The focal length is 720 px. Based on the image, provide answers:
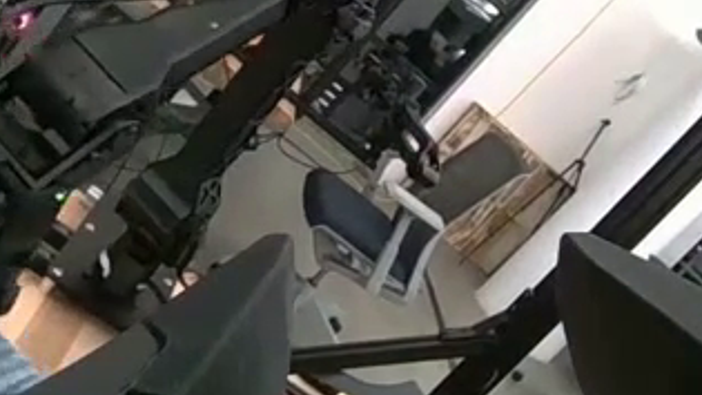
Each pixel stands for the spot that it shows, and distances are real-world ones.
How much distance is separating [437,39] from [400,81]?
2587 mm

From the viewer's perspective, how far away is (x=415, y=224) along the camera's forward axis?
2.45 meters

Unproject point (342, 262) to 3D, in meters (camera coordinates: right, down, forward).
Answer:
(-0.029, 0.221, 2.550)

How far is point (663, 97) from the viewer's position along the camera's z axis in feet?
13.98

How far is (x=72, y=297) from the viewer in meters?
0.73

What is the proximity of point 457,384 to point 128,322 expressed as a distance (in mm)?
346

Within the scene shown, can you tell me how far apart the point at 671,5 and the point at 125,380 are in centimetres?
480.7

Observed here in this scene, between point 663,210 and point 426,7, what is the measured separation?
4.10m

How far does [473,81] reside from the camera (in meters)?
4.54

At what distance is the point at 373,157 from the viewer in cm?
220.7

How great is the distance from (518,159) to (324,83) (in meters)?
0.79

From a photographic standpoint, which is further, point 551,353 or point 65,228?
point 551,353

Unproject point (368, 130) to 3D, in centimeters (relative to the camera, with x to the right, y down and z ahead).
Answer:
(5.6, -20.9, 222.9)

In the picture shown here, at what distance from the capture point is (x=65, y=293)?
729 mm

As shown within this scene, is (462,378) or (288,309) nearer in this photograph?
(288,309)

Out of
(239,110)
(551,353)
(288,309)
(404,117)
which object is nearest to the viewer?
(288,309)

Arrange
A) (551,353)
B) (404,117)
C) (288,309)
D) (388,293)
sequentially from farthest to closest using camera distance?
(551,353), (388,293), (404,117), (288,309)

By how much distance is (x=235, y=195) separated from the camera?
10.902ft

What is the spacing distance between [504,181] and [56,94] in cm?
222.2

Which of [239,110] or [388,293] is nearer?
[239,110]

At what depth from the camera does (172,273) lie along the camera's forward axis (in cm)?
76.6

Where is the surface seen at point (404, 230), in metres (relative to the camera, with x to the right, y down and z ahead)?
(0.182, 0.109, 2.456)

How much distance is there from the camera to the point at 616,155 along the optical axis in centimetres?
437.4
